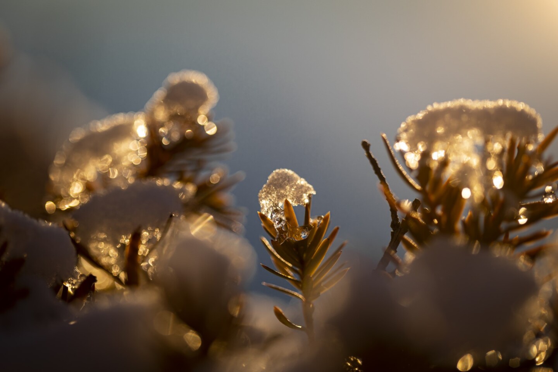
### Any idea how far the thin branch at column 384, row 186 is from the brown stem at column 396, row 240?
1.7 centimeters

